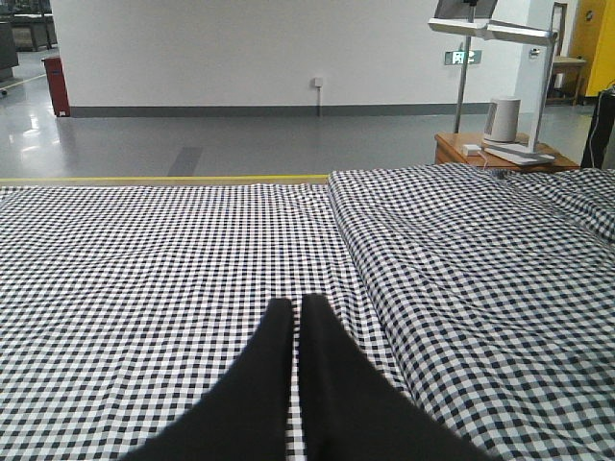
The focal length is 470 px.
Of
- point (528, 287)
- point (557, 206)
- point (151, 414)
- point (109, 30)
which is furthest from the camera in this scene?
point (109, 30)

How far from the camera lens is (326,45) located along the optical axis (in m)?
4.638

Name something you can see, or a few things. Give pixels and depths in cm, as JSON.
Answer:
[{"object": "checked sheet", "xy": [145, 250], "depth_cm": 110.4}]

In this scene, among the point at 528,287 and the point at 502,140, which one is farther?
the point at 502,140

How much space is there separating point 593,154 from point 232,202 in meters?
1.567

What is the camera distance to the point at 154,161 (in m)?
3.472

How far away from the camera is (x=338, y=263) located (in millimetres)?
1056

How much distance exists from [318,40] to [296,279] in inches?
159.16

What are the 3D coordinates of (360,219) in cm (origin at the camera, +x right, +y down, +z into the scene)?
(15.7, 2.0, 113.8)

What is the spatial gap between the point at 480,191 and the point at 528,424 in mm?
748

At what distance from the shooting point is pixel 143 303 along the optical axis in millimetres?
915

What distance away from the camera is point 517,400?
1.966 feet

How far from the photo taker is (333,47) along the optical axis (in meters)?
4.653

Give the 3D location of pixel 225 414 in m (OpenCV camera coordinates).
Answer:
(-0.010, 0.029, 0.069)

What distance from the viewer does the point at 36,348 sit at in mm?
793

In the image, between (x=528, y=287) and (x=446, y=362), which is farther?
(x=528, y=287)

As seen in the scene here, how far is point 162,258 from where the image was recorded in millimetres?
1067

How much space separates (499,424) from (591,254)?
51.7 cm
